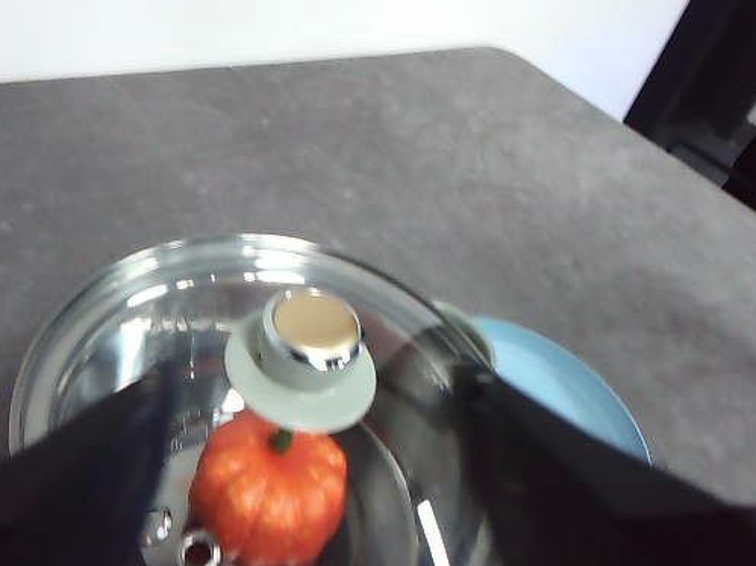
Q: In gripper-forward terms, how far away is the pumpkin from the tips?
A: 15.4 cm ahead.
Q: Let me know the depth of the lid at [282, 327].
A: Maybe 29.1 cm.
Q: Which way is the lid at [282, 327] from the gripper, left or right?
A: Pretty sure it's left.
